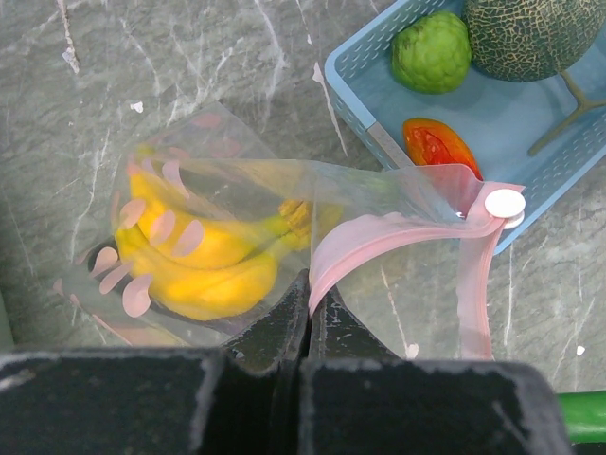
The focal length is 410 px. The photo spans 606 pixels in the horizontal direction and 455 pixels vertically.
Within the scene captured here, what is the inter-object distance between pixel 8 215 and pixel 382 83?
1.232ft

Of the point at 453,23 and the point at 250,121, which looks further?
the point at 250,121

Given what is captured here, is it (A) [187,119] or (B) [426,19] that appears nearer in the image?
(B) [426,19]

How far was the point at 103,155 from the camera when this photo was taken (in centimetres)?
40.2

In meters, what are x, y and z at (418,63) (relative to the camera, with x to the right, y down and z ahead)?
(0.102, -0.143, 0.349)

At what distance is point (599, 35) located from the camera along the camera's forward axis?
15.92 inches

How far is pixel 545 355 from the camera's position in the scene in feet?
1.287

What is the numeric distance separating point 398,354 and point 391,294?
5.8cm

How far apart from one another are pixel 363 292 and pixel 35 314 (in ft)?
0.994

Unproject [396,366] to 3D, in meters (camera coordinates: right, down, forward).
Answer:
(0.008, 0.011, 0.033)

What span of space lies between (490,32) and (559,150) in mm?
148

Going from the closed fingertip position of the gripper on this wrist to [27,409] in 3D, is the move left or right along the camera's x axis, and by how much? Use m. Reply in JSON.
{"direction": "left", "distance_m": 0.027}

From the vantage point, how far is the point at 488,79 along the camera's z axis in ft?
1.345

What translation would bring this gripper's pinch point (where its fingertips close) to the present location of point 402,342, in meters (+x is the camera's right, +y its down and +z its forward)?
(0.093, 0.094, 0.243)

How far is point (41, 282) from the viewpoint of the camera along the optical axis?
392 mm

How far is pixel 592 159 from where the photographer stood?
32.3cm

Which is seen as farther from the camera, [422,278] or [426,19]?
[422,278]

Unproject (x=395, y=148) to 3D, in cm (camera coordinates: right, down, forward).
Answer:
(7.4, -6.3, 32.1)

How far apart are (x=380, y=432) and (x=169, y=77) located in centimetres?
43.3

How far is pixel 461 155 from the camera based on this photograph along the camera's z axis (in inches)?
14.13

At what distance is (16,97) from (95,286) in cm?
19.5

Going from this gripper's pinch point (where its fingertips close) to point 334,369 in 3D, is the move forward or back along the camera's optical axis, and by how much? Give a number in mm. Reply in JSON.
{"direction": "back", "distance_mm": 116}

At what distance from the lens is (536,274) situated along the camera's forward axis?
1.307 ft

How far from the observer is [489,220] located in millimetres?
159

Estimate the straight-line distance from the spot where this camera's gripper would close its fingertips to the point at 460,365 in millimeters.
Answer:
117
